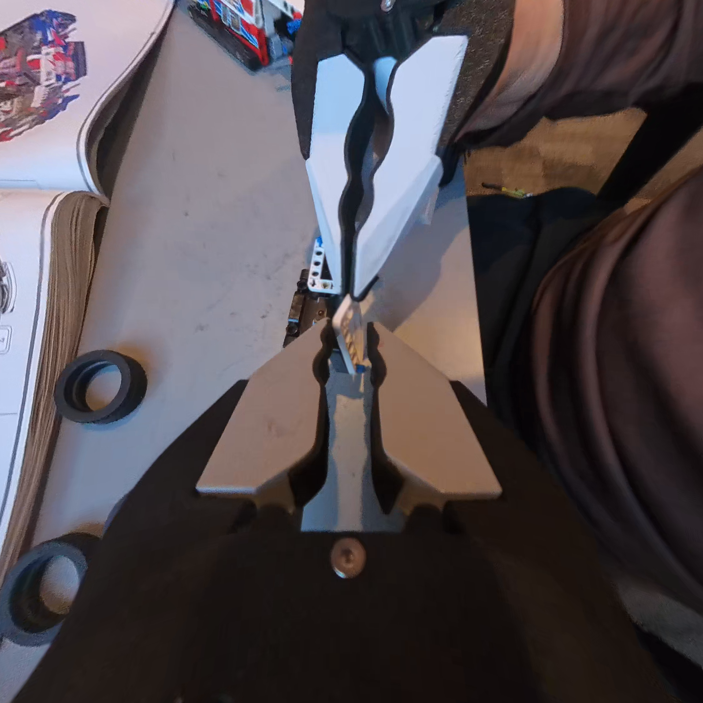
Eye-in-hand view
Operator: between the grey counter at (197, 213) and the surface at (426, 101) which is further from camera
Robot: the grey counter at (197, 213)
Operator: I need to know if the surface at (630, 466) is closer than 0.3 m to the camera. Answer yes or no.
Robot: yes
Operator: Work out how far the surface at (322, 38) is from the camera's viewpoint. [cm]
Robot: 13.1 cm
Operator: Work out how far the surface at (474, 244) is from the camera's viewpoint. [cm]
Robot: 32.4 cm
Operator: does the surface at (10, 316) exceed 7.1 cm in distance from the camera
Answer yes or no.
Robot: yes
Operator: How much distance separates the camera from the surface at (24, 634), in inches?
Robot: 5.2 in
